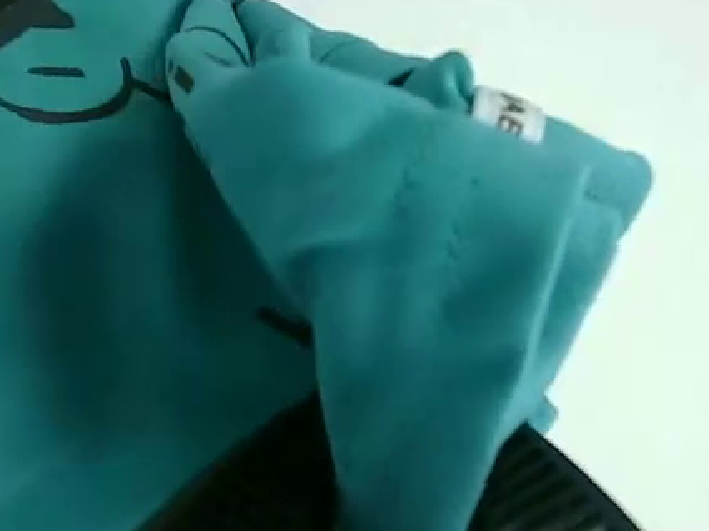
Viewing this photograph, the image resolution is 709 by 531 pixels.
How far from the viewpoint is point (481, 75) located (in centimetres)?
25.8

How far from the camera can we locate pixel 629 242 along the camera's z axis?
0.274 m

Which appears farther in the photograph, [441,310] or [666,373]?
[666,373]

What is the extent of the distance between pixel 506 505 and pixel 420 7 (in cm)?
19.5

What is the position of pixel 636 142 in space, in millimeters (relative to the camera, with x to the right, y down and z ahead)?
(107, -47, 279)

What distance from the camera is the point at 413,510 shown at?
0.348ft

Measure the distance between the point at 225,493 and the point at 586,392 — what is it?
188 mm

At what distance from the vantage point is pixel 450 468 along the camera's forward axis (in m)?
0.103

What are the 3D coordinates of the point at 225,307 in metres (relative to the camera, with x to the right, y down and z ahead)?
(-0.024, 0.008, 0.143)

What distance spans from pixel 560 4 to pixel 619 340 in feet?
0.409

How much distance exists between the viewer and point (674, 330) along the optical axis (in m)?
0.277

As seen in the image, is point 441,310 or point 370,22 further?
point 370,22

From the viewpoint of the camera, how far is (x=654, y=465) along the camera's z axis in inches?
10.57

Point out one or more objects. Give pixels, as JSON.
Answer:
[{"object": "crumpled teal cotton shirt", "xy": [133, 232]}]

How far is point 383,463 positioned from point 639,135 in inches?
8.47

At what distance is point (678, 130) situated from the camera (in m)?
0.287

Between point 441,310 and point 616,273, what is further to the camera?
point 616,273

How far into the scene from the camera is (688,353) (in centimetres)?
27.9
